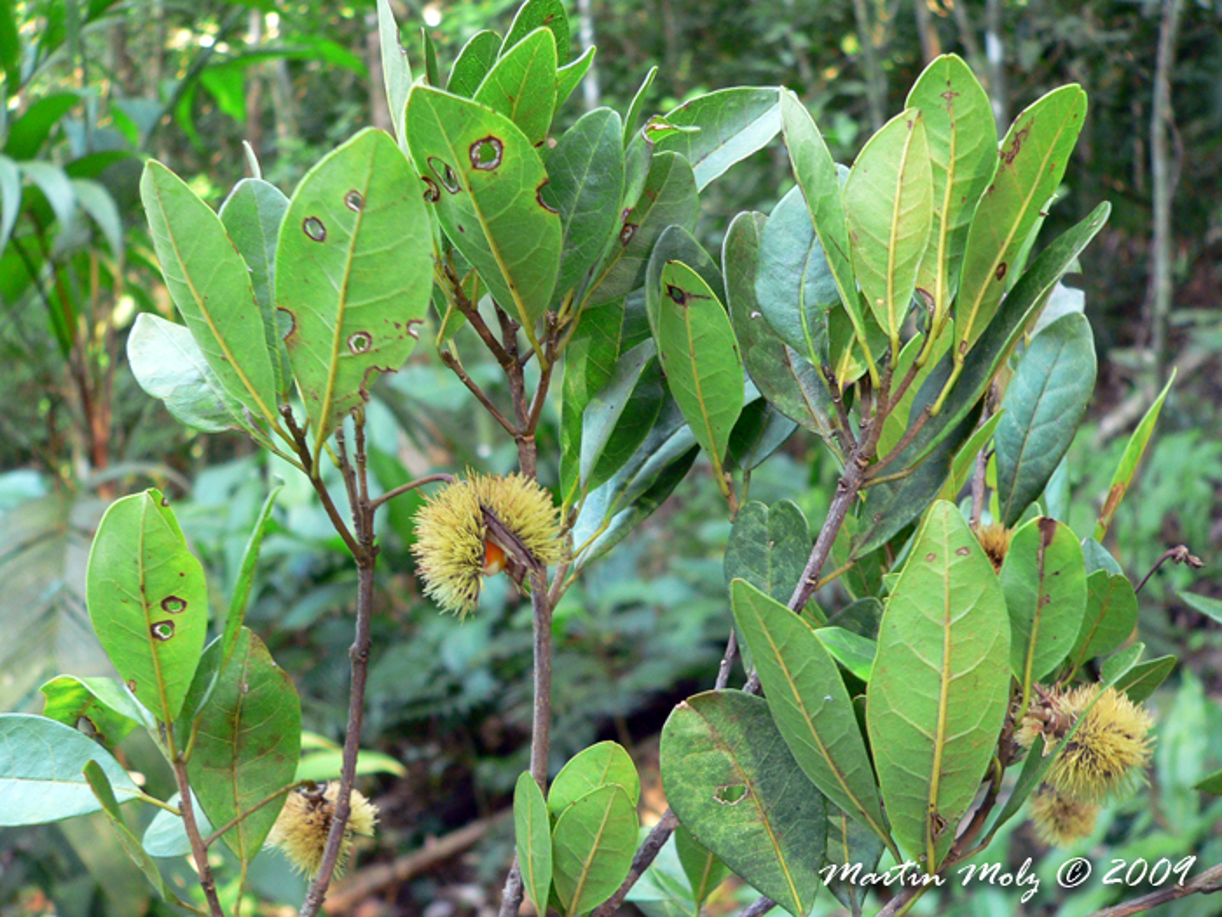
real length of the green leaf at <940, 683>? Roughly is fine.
8 centimeters
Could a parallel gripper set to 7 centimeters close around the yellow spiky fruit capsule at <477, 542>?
yes
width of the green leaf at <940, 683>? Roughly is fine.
3 centimeters
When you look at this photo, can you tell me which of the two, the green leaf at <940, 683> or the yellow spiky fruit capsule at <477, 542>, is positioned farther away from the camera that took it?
the yellow spiky fruit capsule
